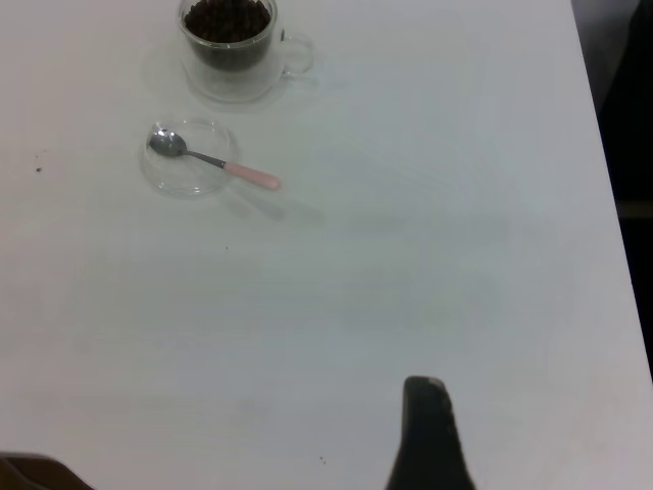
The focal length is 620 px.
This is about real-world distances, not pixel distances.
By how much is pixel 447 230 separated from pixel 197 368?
0.23m

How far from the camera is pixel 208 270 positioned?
497 mm

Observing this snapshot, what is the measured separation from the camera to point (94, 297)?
0.48 m

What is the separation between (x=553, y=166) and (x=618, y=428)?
227mm

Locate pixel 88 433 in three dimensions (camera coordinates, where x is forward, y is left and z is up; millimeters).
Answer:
(436, 162, -127)

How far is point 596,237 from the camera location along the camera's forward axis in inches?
20.58

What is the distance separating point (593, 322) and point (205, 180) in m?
0.34

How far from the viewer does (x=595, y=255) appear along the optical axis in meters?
0.51

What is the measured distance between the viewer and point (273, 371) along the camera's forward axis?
46.1 centimetres

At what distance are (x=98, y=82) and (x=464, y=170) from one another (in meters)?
0.34

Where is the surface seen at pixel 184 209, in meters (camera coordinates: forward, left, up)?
(0.521, 0.115, 0.034)

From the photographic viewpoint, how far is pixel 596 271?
508 millimetres

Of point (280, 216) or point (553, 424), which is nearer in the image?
point (553, 424)

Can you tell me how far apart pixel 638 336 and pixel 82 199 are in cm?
45.8

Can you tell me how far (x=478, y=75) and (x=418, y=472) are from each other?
0.56 metres

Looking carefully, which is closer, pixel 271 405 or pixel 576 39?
pixel 271 405

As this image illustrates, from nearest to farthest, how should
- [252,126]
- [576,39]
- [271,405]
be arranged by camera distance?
[271,405]
[252,126]
[576,39]

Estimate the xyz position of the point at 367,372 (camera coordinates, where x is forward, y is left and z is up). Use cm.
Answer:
(46.3, -3.5, -9.1)

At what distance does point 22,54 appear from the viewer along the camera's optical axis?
589 millimetres

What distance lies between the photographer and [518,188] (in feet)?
1.78

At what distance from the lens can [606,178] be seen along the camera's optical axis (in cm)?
55.0

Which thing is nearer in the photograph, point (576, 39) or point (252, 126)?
point (252, 126)

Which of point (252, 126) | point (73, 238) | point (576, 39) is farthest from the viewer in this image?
point (576, 39)
